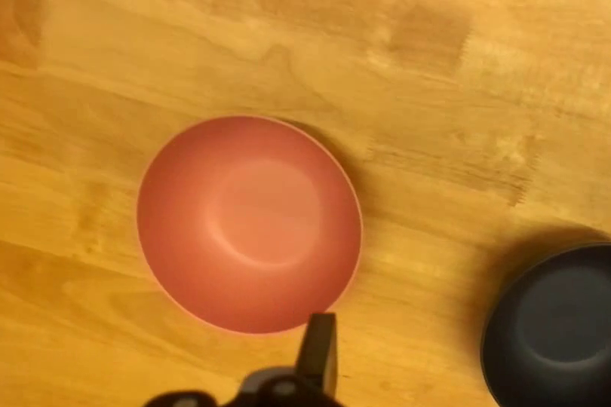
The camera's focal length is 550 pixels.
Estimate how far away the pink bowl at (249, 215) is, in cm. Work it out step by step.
True size ≈ 16.8 cm
Edges: (249, 116), (249, 333)
Apparent size = 333 − 116 = 217 px
Distance = focal length × true size ÷ apparent size = 550 × 16.8 ÷ 217 = 42.6 cm
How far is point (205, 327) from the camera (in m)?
0.51
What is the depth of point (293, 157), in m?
0.45
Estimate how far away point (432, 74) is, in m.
0.43
